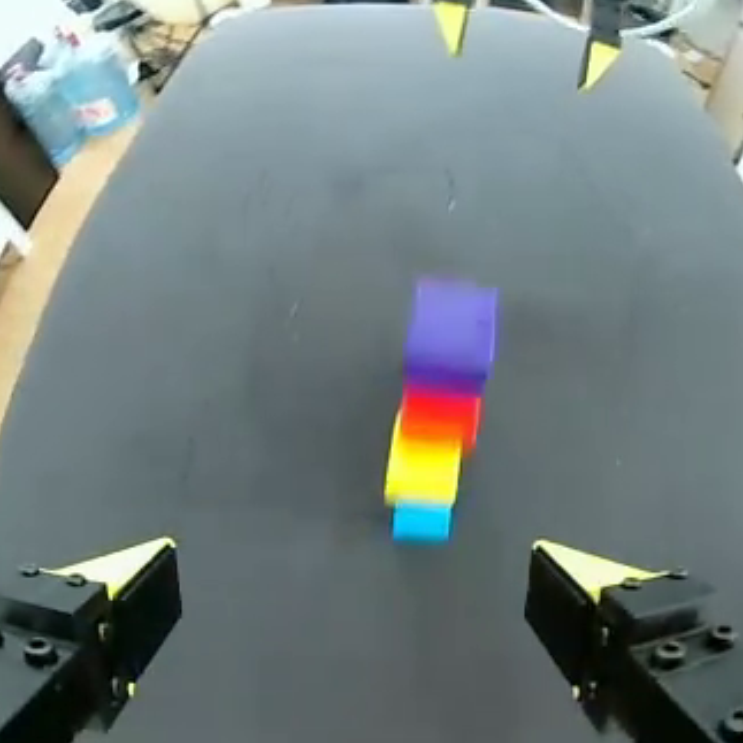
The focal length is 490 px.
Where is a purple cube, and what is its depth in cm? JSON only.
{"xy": [454, 316], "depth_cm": 19.9}
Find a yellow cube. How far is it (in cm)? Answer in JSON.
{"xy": [424, 470], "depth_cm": 20.5}
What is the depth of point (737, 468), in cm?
26.7
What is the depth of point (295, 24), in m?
0.55
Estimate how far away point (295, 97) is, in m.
0.46
